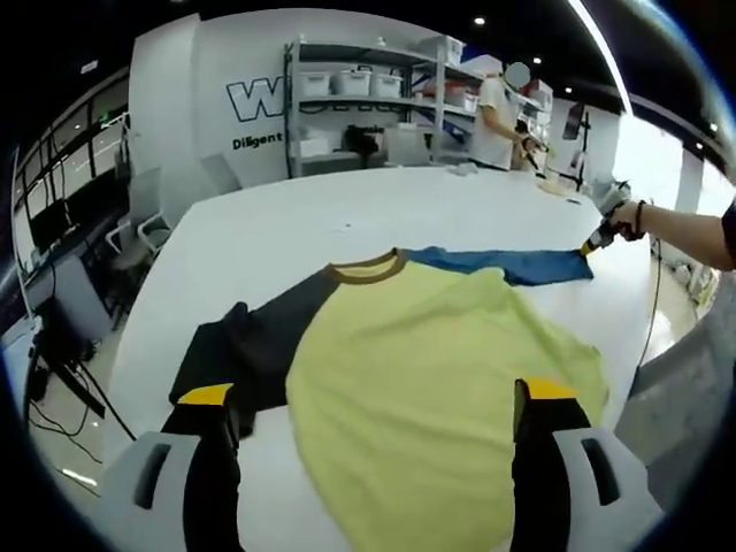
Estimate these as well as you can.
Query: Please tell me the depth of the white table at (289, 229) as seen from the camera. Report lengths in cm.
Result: The camera is 51.2 cm from the white table at (289, 229).
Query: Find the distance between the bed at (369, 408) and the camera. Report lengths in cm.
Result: This photo doesn't show any bed.
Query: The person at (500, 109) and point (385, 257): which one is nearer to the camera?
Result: That would be point (385, 257).
